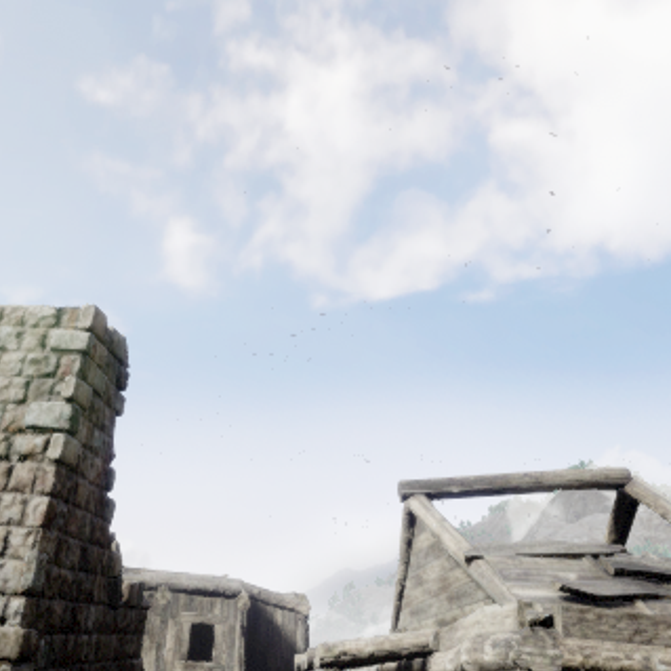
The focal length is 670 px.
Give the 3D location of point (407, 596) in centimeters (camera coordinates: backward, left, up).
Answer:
(-1698, -147, -575)

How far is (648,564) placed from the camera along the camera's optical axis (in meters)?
12.4

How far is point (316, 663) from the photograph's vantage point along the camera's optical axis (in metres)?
14.4

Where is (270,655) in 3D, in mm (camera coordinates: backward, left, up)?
(-22132, 2191, -9354)

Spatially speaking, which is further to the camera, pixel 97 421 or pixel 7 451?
pixel 97 421

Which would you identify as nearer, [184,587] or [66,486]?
[66,486]

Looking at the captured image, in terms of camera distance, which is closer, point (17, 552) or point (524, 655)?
point (17, 552)

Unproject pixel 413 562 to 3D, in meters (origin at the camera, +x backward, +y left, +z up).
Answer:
(-16.30, -1.56, -4.82)

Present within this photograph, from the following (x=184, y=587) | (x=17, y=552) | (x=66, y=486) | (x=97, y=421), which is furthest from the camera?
(x=184, y=587)

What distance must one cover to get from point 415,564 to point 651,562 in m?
5.12

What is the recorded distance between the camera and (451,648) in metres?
13.6

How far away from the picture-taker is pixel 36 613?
30.8 feet

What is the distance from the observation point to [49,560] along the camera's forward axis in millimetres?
9643

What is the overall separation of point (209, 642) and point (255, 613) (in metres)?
7.00

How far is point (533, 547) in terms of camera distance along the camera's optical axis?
510 inches

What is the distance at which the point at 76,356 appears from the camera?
10.3 m

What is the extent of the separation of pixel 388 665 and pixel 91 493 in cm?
996

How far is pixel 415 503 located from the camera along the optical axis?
1538 centimetres

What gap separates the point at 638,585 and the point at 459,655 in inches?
122

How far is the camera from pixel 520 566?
12.3m

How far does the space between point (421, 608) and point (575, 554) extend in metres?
4.25

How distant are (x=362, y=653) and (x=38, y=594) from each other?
7132 mm

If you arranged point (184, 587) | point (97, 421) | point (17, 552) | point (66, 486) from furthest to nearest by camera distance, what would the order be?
point (184, 587) → point (97, 421) → point (66, 486) → point (17, 552)
